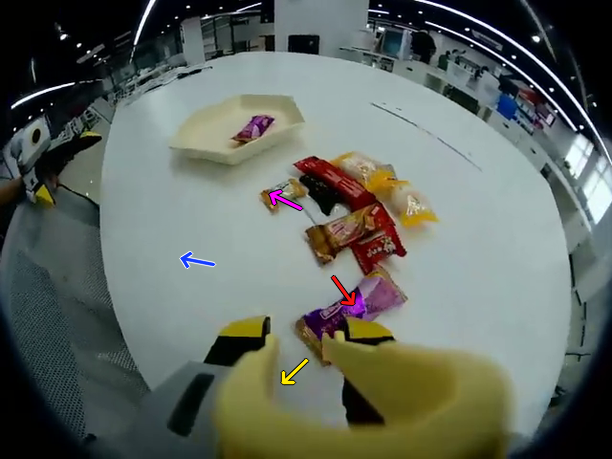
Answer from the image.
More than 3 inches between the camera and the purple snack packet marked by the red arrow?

Yep

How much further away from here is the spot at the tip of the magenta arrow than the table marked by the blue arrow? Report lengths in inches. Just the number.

1.3

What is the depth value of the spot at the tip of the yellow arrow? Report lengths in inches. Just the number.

4.6

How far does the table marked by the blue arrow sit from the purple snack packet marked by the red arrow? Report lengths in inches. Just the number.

6.3

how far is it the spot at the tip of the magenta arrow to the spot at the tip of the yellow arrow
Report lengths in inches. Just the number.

6.8

